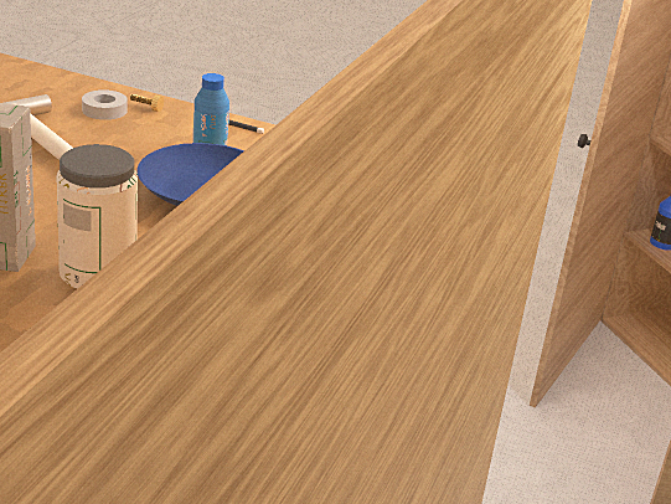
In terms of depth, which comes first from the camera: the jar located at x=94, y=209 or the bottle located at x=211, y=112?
jar

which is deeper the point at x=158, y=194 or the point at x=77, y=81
point at x=77, y=81

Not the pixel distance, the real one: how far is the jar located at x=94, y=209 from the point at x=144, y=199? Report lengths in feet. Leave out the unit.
0.8

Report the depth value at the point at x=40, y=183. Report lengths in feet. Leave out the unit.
4.6

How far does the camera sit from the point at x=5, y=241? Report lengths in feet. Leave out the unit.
4.0

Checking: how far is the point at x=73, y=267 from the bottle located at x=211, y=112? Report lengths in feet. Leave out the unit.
1.2

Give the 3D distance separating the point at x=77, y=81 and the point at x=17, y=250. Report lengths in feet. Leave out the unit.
1.8

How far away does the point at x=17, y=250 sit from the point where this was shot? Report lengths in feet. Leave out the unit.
4.0

